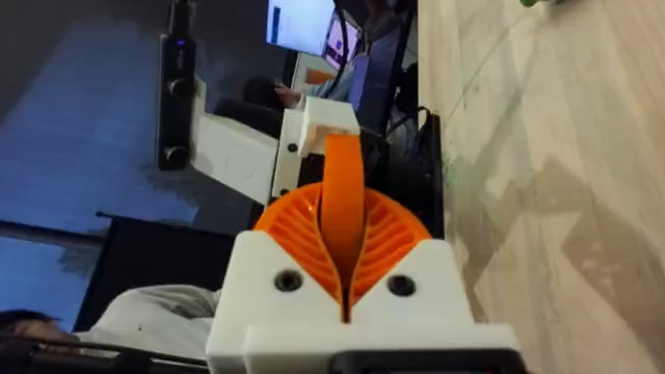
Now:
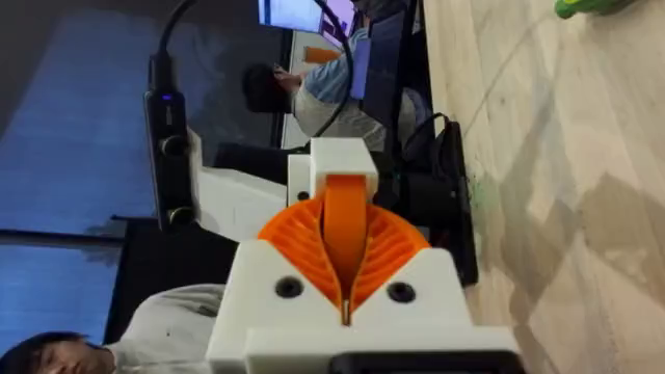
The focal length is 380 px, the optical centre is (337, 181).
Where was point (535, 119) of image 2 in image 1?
[502, 102]
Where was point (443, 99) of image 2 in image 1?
[427, 96]
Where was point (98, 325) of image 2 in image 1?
[67, 324]
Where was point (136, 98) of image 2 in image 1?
[138, 101]
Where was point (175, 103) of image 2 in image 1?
[187, 49]
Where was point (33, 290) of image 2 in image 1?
[5, 281]
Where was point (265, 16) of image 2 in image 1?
[272, 35]
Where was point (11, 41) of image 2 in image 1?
[24, 35]
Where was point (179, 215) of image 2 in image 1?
[175, 153]
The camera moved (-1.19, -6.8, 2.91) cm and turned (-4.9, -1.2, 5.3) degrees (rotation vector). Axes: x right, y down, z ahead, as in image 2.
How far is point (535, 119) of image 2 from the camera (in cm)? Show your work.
Match in image 1: (502, 102)
Lens distortion: small
Corrected for the turn = (502, 102) rotated by (4.9, 1.2, -5.3) degrees = (506, 51)
Parallax in y = 51 − 119 = -68 px
Pixels from centre = 51 − 181 = -130 px
Depth = (focal length × move down − pixels from centre × move ahead) ÷ parallax = (380 × (-6.8) − (-130) × 2.91) ÷ (-68) = (-2584 − (-378.3)) ÷ (-68) = -2205.7 ÷ (-68) = 32.4 cm
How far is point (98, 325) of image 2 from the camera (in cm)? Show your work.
Match in image 1: (67, 324)
Lens distortion: small
Corrected for the turn = (67, 324) rotated by (4.9, 1.2, -5.3) degrees = (99, 309)
Parallax in y = 309 − 325 = -16 px
Pixels from centre = 309 − 181 = 128 px
Depth = (focal length × move down − pixels from centre × move ahead) ÷ parallax = (380 × (-6.8) − 128 × 2.91) ÷ (-16) = (-2584 − 372.48) ÷ (-16) = -2956.48 ÷ (-16) = 184.8 cm
